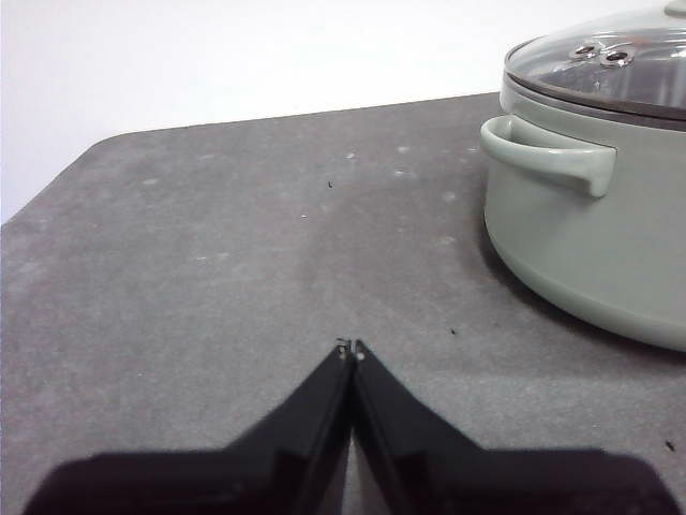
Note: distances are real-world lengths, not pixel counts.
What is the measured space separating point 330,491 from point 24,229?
516 millimetres

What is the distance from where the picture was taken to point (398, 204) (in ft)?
1.528

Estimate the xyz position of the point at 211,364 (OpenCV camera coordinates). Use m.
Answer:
(-0.086, 0.066, 0.303)

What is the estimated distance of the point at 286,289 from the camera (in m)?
0.363

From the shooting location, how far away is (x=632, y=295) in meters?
0.250

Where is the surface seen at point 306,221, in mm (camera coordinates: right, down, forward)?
(-42, -34, 453)

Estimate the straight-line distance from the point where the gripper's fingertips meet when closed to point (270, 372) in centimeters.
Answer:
17.2

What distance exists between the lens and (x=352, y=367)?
11.2cm

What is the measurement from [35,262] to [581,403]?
44.0cm

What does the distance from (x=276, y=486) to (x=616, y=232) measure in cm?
23.9

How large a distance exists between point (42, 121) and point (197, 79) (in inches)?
9.36

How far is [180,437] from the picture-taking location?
0.259 metres

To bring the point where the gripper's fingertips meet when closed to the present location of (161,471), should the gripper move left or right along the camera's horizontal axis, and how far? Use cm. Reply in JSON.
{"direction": "left", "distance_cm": 2.1}

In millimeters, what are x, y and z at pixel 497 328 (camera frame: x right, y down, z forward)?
(92, 44, 305)

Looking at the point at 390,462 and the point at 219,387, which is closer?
the point at 390,462

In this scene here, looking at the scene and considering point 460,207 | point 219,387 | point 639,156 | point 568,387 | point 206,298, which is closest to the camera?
point 639,156

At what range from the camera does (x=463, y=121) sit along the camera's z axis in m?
0.653

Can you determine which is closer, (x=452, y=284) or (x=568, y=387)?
(x=568, y=387)

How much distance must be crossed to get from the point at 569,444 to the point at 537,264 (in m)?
0.106

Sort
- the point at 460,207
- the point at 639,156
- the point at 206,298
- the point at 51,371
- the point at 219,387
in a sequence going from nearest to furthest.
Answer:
the point at 639,156
the point at 219,387
the point at 51,371
the point at 206,298
the point at 460,207

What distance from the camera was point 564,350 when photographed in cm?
28.4

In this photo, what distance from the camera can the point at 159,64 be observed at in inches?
27.46

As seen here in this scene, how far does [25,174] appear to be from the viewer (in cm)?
75.1

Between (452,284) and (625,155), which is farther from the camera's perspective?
(452,284)

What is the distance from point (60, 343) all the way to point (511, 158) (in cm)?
31.1

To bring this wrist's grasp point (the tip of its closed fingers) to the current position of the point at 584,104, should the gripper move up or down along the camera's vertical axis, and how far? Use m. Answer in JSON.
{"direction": "up", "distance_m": 0.102}

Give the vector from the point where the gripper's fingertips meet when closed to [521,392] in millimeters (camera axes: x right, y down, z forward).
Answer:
(91, 45, 129)
